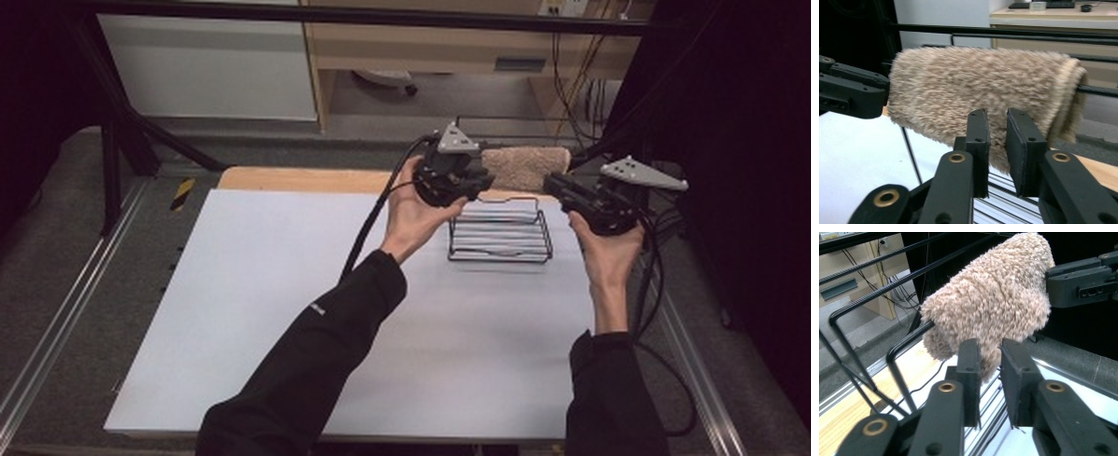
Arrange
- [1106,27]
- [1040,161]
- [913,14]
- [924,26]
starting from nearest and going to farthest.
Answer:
[1040,161]
[1106,27]
[924,26]
[913,14]

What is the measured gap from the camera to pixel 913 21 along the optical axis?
1658mm

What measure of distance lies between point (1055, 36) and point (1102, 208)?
983mm

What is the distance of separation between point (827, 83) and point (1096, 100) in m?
1.950

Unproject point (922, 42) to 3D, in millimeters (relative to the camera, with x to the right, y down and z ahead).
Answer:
(-384, -581, 1709)

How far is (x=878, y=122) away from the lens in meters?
0.580

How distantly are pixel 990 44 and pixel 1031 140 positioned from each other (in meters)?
1.431

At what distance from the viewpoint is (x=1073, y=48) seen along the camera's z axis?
3.882 feet

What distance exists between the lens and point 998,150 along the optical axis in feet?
0.330

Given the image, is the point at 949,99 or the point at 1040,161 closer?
the point at 1040,161

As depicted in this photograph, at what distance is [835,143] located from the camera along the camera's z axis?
20.41 inches

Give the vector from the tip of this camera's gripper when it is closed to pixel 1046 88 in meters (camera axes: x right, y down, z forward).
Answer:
(0.030, -0.020, 0.002)

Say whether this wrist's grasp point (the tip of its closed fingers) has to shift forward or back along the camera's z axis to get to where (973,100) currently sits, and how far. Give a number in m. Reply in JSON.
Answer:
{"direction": "forward", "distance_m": 0.021}

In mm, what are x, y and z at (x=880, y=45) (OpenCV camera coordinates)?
(-662, -503, 1553)

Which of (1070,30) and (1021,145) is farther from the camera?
(1070,30)

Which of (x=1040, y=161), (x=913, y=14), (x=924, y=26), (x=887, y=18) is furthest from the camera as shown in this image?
(x=913, y=14)

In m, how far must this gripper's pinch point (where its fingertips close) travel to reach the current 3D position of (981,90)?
0.027

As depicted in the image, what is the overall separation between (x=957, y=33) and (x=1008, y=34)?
1.020ft

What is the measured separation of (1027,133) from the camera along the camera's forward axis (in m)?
0.077

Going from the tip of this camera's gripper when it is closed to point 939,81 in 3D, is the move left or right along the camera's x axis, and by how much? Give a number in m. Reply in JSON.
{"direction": "left", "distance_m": 0.035}

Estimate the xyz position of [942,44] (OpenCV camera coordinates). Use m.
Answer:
(-0.201, -0.535, 1.612)

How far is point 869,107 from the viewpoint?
5.60 inches

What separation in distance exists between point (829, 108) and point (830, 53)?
153.1cm

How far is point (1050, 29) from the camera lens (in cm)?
115.1

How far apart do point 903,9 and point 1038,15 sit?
1072 millimetres

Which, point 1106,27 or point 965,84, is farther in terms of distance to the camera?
point 1106,27

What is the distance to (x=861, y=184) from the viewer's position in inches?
15.85
